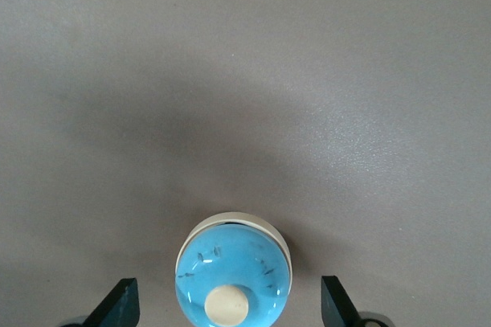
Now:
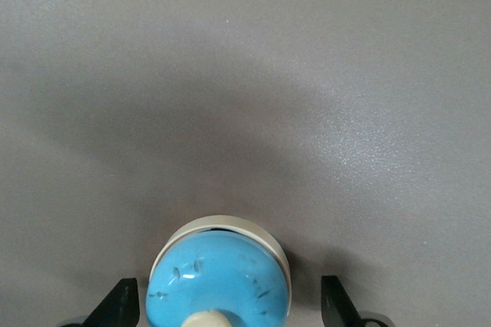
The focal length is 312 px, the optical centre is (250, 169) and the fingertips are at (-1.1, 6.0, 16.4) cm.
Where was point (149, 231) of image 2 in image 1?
[169, 222]
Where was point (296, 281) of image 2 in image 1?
[295, 260]
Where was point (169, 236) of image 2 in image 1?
[190, 228]
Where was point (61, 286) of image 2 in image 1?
[94, 267]
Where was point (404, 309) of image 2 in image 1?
[386, 285]
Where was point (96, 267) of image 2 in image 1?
[125, 250]
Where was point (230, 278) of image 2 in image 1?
[242, 260]
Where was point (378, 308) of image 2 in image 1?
[364, 286]
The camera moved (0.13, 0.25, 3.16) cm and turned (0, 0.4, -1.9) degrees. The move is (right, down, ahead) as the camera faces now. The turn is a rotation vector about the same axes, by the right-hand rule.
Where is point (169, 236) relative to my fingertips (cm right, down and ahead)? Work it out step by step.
In image 1: (190, 228)
Lens distortion: small
Corrected for the turn = (190, 228) rotated by (0, -0.4, 1.9) degrees = (186, 226)
Shift in x = 186 - 169 = 17 px
Pixels from centre = 186 - 250 = -64 px
Depth = (focal length · move right - pixels from centre · move ahead) / shift = (312 · 0.13 - (-64) · 3.16) / 17 = (40.56 - (-202.24)) / 17 = 242.8 / 17 = 14.3 cm
Right of the camera = (x - centre x) · depth / focal length = (169 - 250) · 14.3 / 312 = -3.7 cm
Down from the camera = (y - centre y) · depth / focal length = (236 - 169) · 14.3 / 312 = 3.1 cm
Offset = (right, down, depth) - fingertips = (-3.7, 3.1, 14.3) - (-1.1, 6.0, 16.4) = (-2.6, -2.9, -2.1) cm
Between the fingers? no
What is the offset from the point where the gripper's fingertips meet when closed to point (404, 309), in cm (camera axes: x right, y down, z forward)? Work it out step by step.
In image 1: (386, 285)
Lens distortion: small
Corrected for the turn = (386, 285) rotated by (0, -0.4, 1.9) degrees = (380, 289)
Shift in x = 380 - 404 = -24 px
Pixels from centre = 380 - 250 = 130 px
Depth = (focal length · move right - pixels from centre · move ahead) / shift = (312 · 0.13 - 130 · 3.16) / (-24) = (40.56 - 410.8) / (-24) = -370.24 / (-24) = 15.4 cm
Right of the camera = (x - centre x) · depth / focal length = (404 - 250) · 15.4 / 312 = 7.6 cm
Down from the camera = (y - centre y) · depth / focal length = (309 - 169) · 15.4 / 312 = 6.9 cm
Offset = (right, down, depth) - fingertips = (7.6, 6.9, 15.4) - (-1.1, 6.0, 16.4) = (8.7, 0.9, -1.0) cm
Between the fingers? no
